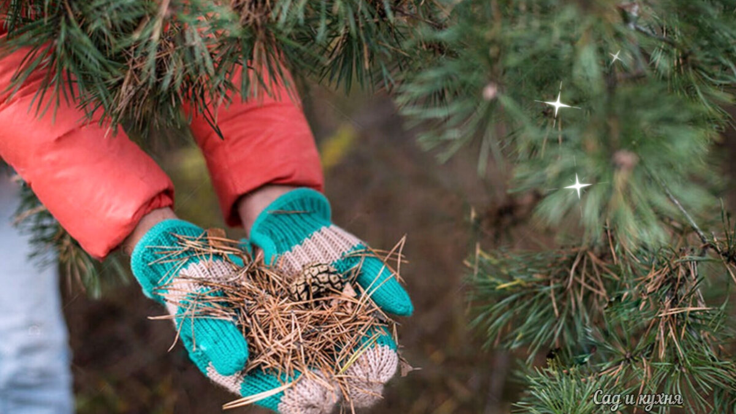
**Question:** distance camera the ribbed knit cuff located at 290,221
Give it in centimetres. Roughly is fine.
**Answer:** 74

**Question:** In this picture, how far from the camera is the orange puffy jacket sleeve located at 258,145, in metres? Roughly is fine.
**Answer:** 0.74

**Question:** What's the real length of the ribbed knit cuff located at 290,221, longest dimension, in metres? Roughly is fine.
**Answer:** 0.07

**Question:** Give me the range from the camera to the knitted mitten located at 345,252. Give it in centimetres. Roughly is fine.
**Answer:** 71

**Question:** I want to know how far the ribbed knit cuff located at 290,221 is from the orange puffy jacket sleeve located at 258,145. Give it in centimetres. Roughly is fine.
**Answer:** 7

